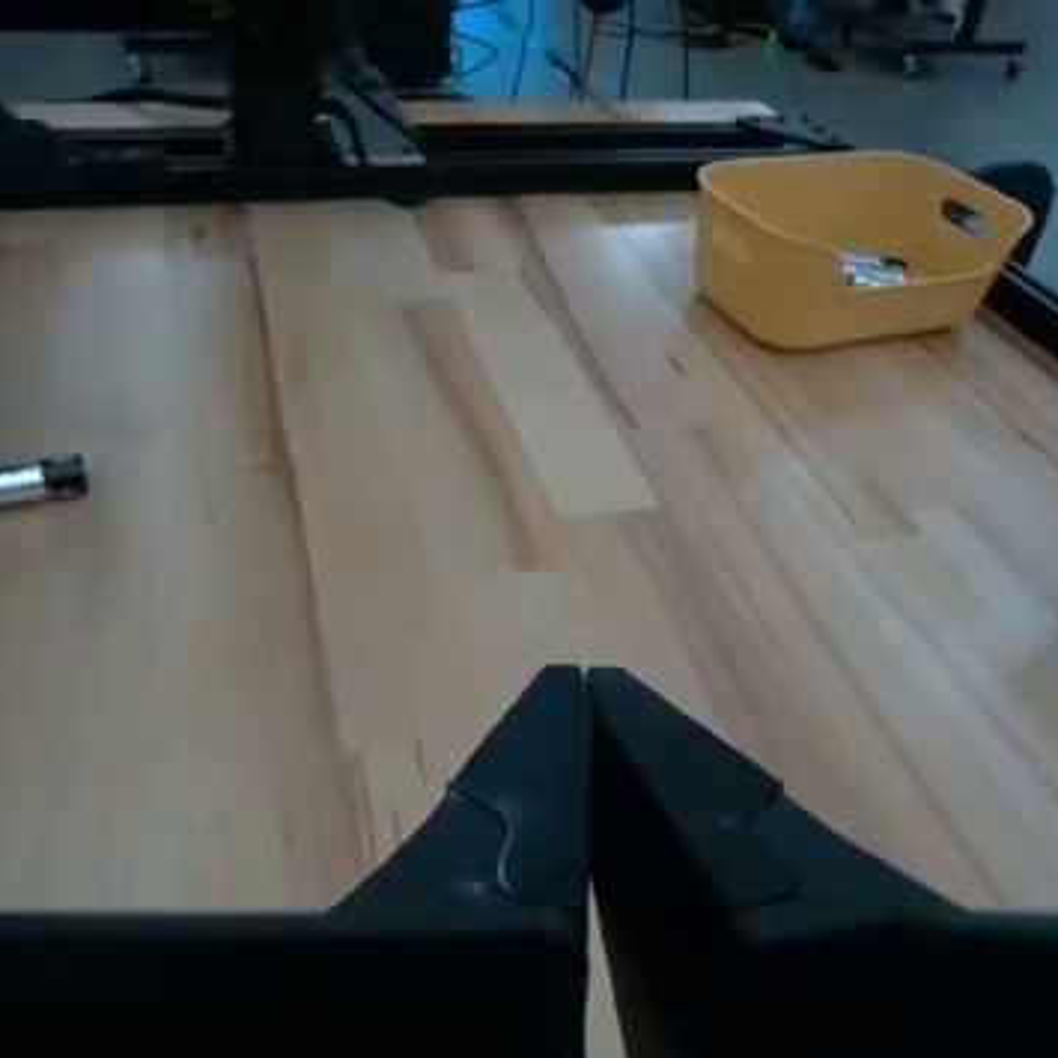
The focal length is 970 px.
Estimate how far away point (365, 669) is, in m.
0.30
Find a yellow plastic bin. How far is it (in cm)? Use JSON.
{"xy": [815, 311], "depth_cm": 45.5}
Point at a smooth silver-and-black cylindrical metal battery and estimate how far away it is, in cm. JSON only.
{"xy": [13, 487], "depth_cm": 34.1}
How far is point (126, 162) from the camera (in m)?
0.54
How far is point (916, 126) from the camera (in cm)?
342.0
